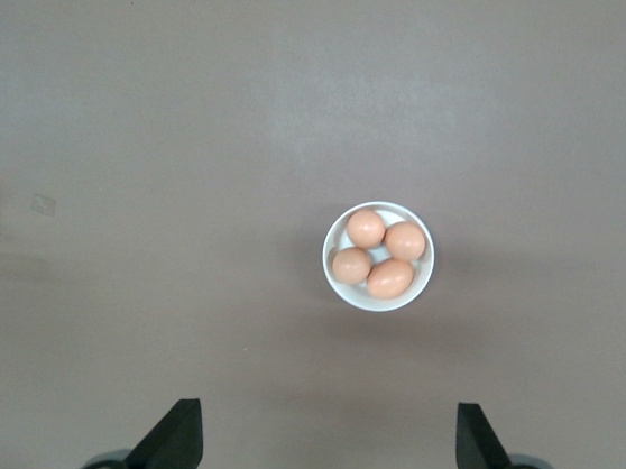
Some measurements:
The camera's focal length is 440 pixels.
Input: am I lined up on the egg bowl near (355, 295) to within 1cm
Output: no
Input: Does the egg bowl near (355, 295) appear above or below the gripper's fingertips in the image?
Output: above
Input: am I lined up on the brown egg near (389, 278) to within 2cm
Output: no
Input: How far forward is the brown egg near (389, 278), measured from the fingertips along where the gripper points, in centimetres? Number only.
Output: 30.5
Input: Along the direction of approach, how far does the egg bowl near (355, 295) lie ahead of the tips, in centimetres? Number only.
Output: 31.8
